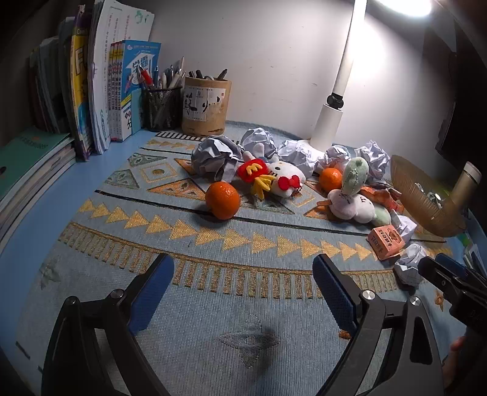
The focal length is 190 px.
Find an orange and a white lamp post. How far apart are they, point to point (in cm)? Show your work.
Orange: pixel (223, 199), depth: about 18.0 cm
White lamp post: pixel (333, 107), depth: about 31.5 cm
Difference across the image: about 28.4 cm
Depth difference = 31.5 - 18.0 = 13.5 cm
Distance = sqrt(difference across the image^2 + depth difference^2) = sqrt(28.4^2 + 13.5^2) = 31.4 cm
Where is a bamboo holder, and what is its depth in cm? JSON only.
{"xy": [205, 105], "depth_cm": 31.8}
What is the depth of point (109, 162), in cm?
25.2
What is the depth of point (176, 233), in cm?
17.7
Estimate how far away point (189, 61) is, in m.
0.328
